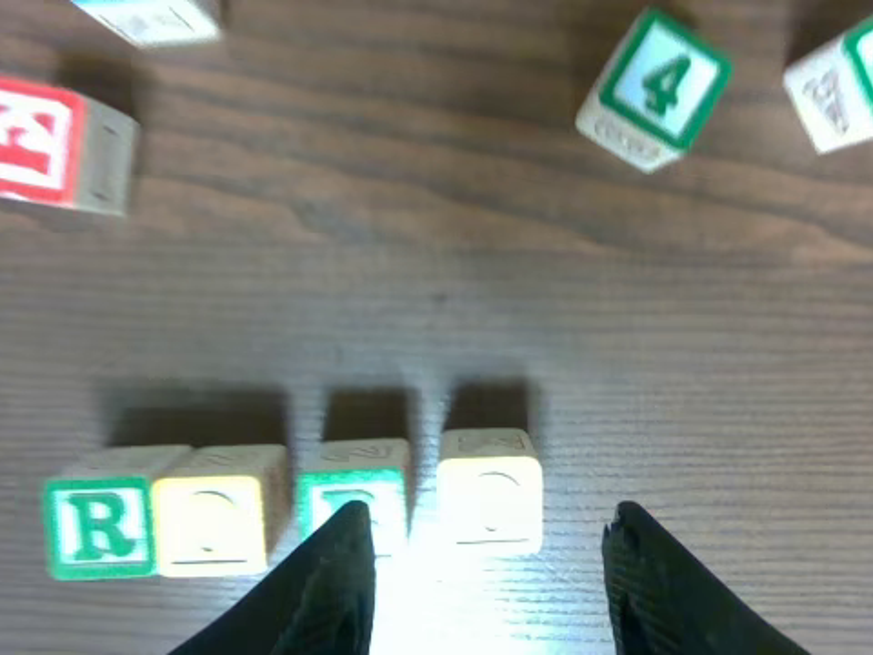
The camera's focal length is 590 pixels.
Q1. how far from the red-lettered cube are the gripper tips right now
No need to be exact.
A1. Something like 6 in.

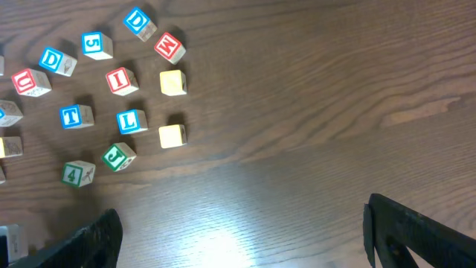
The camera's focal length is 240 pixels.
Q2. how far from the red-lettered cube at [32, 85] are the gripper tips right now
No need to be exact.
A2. Something like 16 in.

